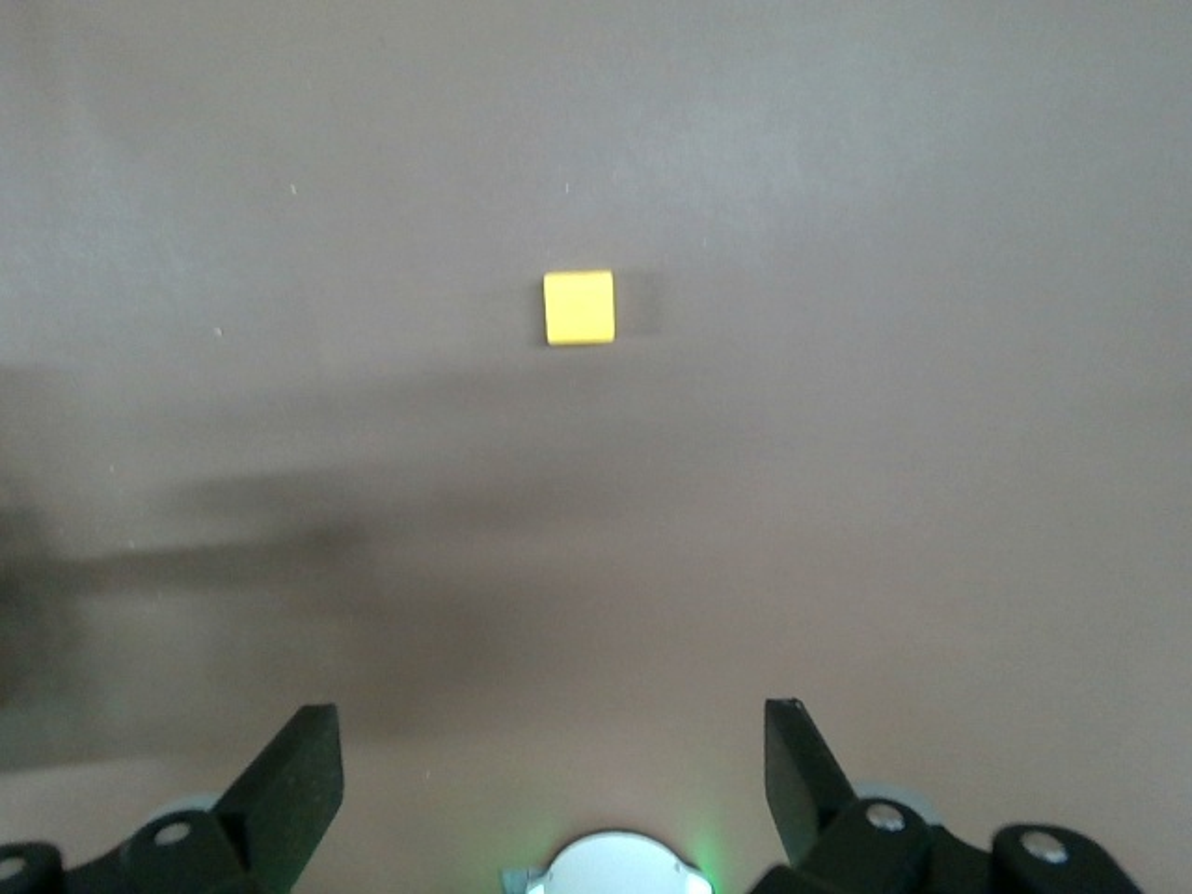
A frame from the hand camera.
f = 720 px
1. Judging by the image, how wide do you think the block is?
4.8 cm
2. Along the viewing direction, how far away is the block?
52.1 cm
